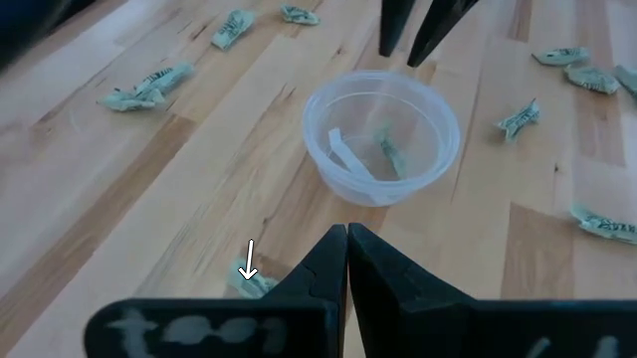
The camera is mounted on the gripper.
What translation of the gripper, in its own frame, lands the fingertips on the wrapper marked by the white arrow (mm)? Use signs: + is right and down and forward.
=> -58, +73, +77
